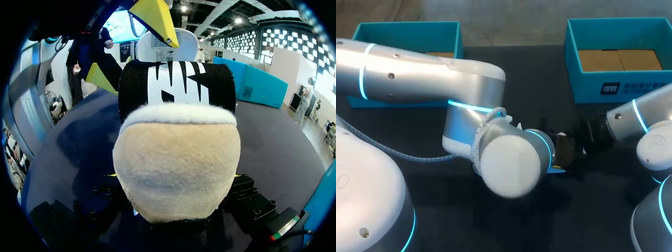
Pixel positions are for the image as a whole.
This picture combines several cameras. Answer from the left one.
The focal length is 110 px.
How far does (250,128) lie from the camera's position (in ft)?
0.740

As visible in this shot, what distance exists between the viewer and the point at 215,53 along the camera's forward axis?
4930mm

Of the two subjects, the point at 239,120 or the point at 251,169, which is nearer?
the point at 251,169

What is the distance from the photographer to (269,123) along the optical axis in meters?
0.249

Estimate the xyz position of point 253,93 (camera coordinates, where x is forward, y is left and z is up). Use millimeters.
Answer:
(330, -301, 138)

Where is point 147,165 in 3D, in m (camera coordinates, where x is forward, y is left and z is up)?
(0.045, 0.012, -0.016)

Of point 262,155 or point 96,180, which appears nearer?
point 96,180

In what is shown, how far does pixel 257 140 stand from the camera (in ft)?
0.635

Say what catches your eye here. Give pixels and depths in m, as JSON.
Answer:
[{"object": "tongue", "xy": [175, 81], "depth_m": 0.052}]

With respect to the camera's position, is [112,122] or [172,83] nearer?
[172,83]

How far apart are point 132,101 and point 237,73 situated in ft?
1.404

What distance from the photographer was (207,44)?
5018 millimetres

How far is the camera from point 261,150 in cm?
17.0

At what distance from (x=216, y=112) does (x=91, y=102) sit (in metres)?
0.437

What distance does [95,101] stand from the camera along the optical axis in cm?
32.4

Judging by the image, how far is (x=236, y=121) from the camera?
24.3 cm

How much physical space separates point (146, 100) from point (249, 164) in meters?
0.185

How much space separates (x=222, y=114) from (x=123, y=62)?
17.816ft
